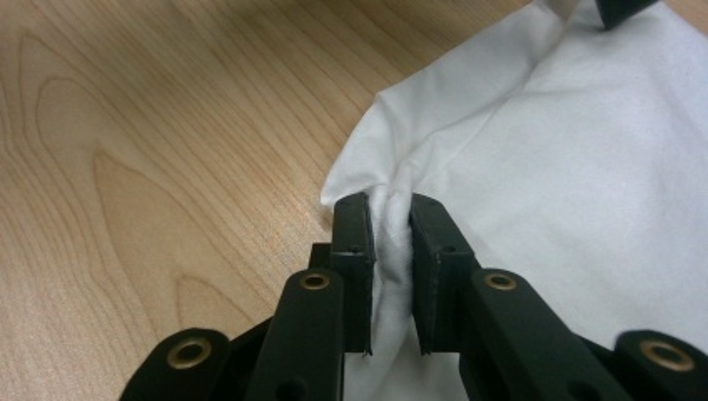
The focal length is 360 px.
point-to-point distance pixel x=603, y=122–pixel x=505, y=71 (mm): 41
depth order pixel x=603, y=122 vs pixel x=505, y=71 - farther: pixel x=505, y=71
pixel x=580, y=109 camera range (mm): 123
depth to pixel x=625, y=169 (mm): 109
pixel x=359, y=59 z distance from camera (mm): 148
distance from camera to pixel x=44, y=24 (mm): 150
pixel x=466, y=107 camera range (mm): 131
